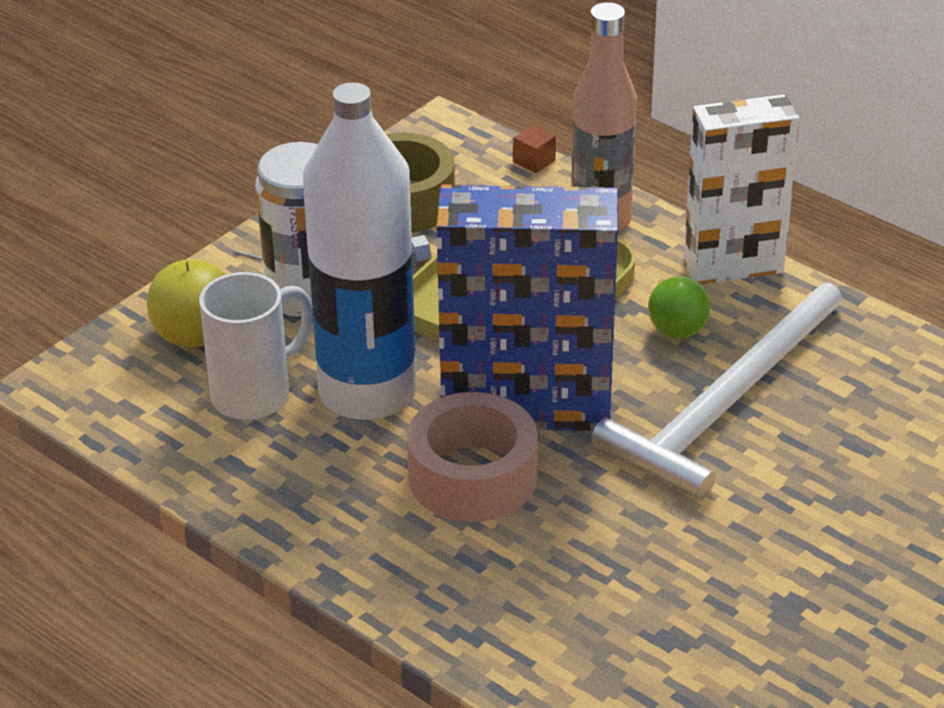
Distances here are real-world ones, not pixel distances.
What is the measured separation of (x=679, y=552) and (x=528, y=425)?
16.7cm

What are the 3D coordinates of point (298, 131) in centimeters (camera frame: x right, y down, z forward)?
(-31.1, -39.8, 393.4)

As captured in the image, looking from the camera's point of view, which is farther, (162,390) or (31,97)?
(31,97)

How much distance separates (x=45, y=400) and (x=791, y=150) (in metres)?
0.706

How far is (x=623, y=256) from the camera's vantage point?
6.891 feet

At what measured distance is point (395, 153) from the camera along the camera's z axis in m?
1.804

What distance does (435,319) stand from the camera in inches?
80.07

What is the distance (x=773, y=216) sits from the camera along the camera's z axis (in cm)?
204.0

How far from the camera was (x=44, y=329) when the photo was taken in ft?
11.514

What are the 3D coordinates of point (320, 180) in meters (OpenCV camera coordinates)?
(-0.123, -0.141, 1.790)

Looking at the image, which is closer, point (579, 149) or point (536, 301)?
point (536, 301)

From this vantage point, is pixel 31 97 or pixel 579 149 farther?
pixel 31 97

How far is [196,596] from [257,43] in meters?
1.443

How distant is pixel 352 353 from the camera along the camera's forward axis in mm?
1885

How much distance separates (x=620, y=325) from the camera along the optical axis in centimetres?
202.8

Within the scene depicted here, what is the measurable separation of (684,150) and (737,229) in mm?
1855

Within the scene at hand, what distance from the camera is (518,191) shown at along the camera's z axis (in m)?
1.820

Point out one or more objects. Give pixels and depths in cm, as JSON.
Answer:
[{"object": "mug", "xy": [249, 343], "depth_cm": 187.9}, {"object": "box", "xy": [529, 298], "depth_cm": 182.5}]
